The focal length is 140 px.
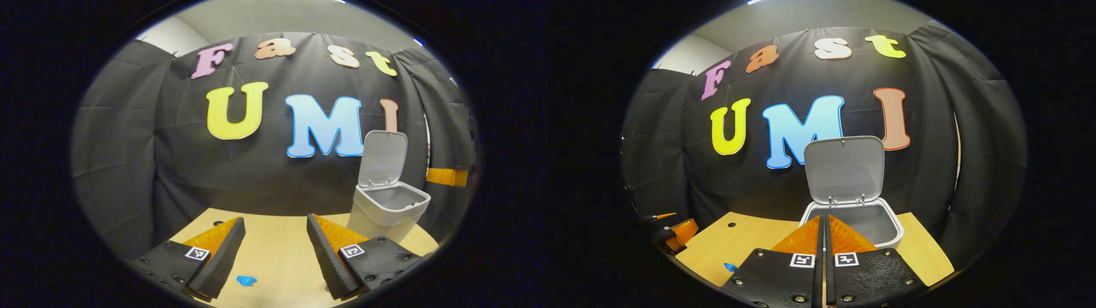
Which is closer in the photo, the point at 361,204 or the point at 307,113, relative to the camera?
the point at 361,204

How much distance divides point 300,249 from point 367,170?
0.432 meters

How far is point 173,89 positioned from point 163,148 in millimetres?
485

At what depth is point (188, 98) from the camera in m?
0.661

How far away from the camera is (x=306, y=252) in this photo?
0.417 meters

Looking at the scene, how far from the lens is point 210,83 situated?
0.649 metres

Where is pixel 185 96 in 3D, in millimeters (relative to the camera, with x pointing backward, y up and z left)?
(-660, 454, 577)

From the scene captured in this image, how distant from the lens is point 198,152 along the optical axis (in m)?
0.686

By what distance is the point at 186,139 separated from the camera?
2.241 ft

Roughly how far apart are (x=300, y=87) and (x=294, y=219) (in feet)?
2.634

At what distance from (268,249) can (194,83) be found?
1122 mm

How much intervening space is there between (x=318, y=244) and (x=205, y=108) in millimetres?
823

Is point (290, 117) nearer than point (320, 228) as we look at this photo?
No

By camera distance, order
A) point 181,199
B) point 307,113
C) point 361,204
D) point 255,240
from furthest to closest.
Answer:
1. point 181,199
2. point 307,113
3. point 255,240
4. point 361,204

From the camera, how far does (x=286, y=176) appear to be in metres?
0.677

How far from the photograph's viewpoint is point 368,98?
609 mm

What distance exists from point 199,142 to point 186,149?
0.106 m

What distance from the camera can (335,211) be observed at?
0.693 meters

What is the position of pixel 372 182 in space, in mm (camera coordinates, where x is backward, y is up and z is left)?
(-398, -97, -353)

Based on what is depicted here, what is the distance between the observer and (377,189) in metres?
0.394

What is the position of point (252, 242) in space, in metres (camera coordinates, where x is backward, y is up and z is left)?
(-0.481, -0.410, 0.098)

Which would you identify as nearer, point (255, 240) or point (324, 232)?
point (324, 232)

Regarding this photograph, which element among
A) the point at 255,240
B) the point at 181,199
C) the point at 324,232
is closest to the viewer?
the point at 324,232
